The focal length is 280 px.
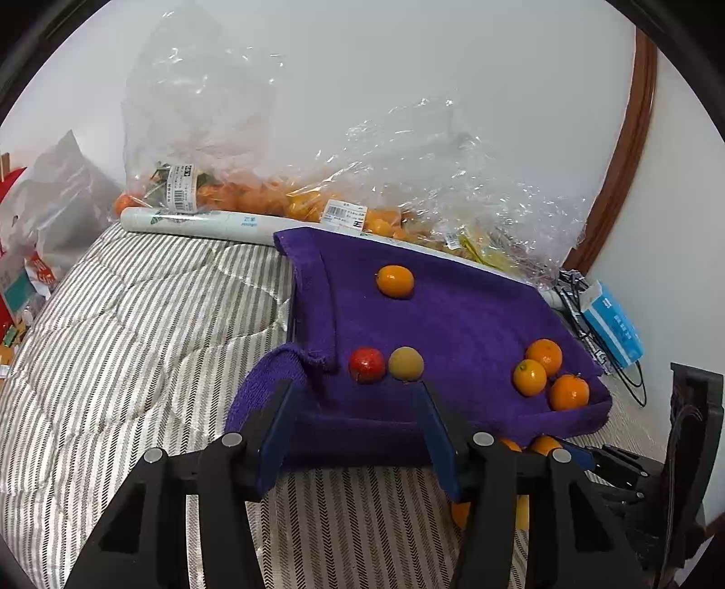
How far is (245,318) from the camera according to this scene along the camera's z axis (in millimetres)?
211

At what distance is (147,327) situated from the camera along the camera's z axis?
172mm

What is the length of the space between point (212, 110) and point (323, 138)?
18.8 cm

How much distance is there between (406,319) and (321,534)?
19.6 cm

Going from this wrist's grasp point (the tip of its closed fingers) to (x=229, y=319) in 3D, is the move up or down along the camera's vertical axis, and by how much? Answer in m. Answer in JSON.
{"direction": "up", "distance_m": 0.031}

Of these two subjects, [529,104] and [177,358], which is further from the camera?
[529,104]

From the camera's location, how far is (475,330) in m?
0.280

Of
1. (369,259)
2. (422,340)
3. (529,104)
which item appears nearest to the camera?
(422,340)

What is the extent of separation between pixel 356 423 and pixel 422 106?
0.364 m

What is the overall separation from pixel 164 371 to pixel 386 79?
0.453 m

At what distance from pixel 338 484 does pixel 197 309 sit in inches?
6.69

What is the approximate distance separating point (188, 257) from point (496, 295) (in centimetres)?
37.2

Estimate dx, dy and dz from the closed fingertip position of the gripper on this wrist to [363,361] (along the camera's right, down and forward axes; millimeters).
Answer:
(4, -4, 49)

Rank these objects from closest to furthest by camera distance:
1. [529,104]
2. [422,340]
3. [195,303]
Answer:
[195,303]
[422,340]
[529,104]

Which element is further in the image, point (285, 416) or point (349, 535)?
point (349, 535)

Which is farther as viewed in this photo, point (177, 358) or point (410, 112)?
point (410, 112)

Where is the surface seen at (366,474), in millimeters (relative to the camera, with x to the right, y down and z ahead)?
(5, 94, 145)

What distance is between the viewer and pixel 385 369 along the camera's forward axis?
188 millimetres

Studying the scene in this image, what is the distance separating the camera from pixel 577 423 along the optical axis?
187 mm

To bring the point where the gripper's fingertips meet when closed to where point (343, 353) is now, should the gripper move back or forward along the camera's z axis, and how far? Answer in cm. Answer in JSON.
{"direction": "forward", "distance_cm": 7.5}

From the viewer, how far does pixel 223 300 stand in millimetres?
218

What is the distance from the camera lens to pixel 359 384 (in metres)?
0.187

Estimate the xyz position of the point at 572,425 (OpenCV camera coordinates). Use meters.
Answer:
(0.200, 0.103, 0.186)

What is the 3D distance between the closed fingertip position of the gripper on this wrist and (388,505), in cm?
7.7

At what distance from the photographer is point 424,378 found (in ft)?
0.689

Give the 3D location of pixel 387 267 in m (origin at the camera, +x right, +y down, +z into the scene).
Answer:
(0.029, -0.046, 0.268)

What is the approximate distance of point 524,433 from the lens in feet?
0.539
